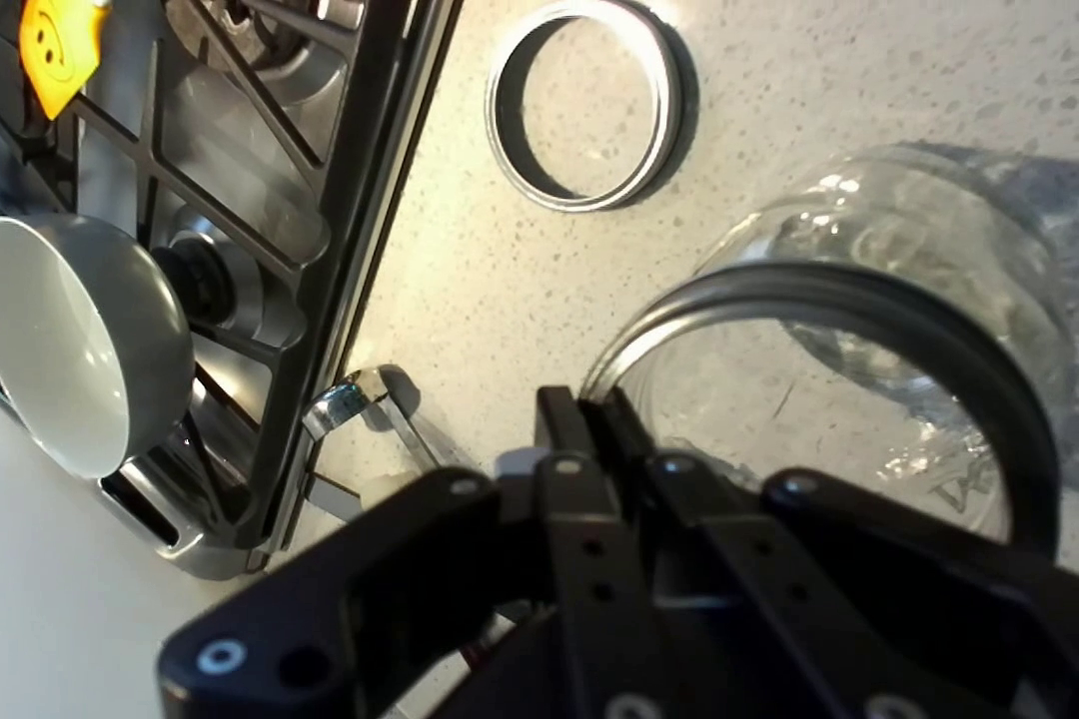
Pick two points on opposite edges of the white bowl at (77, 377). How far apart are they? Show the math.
True size ≈ 15.9 cm
Opposite edges: (24, 217), (145, 451)
Size in the image = √((145 - 24)² + (451 - 217)²) = 263 px
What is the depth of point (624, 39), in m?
0.300
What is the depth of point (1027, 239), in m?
0.238
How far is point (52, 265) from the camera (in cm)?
51.8
